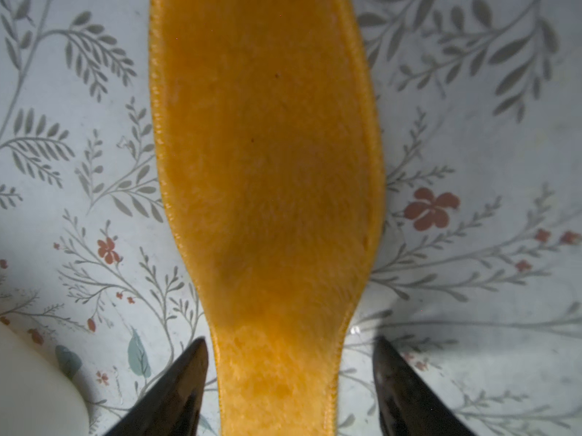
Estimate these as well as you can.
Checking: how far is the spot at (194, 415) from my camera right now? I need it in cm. 8.4
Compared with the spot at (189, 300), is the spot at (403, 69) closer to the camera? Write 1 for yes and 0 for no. 1
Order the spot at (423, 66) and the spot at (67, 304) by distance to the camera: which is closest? spot at (423, 66)
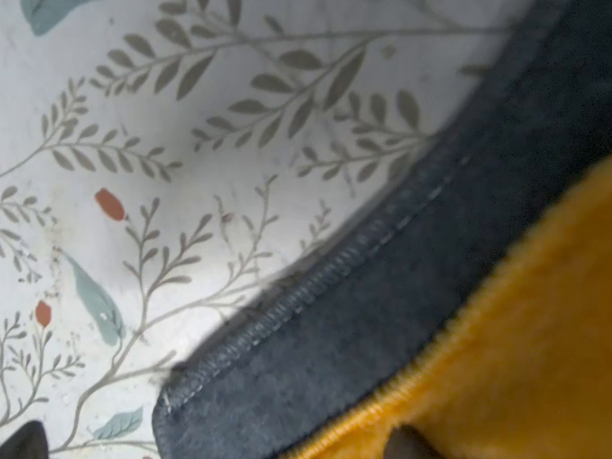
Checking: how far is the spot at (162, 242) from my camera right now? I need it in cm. 9.8
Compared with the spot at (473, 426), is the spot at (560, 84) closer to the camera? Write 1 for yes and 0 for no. 1
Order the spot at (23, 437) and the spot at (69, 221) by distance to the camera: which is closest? spot at (23, 437)
